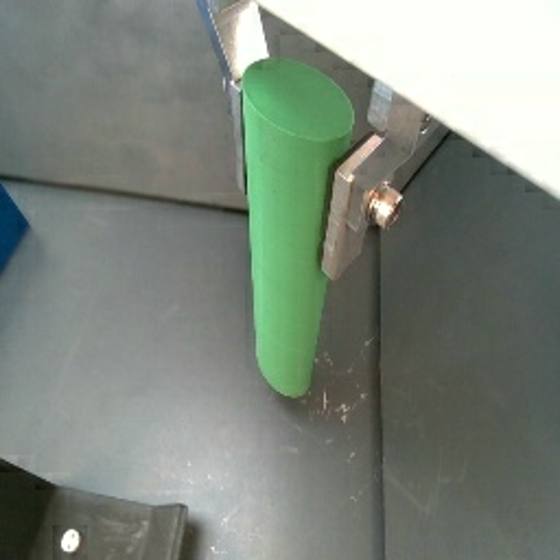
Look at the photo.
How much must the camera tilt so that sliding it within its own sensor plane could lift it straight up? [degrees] 55 deg
